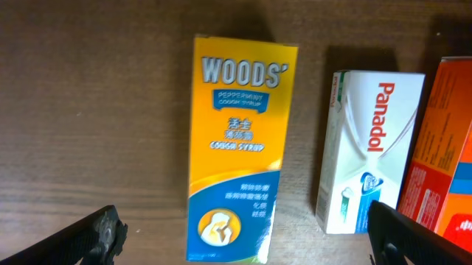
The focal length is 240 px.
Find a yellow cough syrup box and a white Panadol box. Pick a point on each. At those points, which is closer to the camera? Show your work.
Yellow cough syrup box: at (243, 68), depth ~ 13.2 cm
White Panadol box: at (374, 99), depth ~ 15.8 cm
Depths: 13.2 < 15.8
Answer: yellow cough syrup box
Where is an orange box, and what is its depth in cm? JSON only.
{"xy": [436, 195], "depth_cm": 16.8}
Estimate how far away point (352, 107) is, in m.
0.159
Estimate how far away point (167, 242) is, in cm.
20.1
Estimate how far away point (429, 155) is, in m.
0.175
